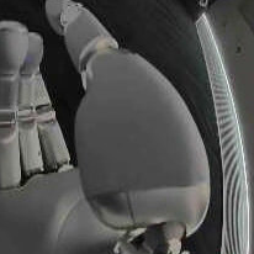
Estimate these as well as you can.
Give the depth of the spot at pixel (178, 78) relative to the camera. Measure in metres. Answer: 1.47 m
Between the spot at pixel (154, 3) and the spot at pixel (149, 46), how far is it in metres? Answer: 0.72 m
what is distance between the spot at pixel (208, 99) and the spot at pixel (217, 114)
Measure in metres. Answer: 0.17 m
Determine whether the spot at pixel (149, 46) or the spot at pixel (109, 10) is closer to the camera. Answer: the spot at pixel (109, 10)
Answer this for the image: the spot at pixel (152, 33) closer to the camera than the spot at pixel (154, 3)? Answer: yes
